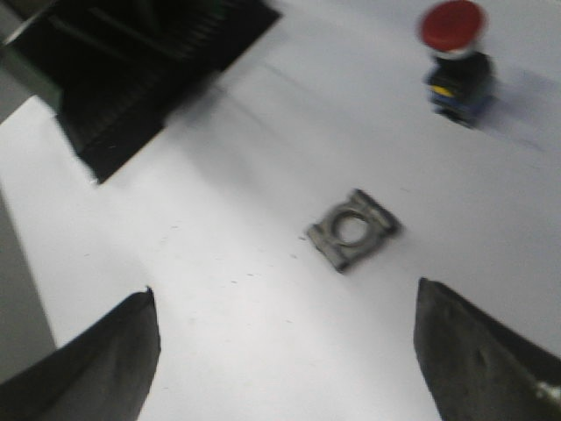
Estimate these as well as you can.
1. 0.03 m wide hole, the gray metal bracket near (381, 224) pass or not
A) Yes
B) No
B
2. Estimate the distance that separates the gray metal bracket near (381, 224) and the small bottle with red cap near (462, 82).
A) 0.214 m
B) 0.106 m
B
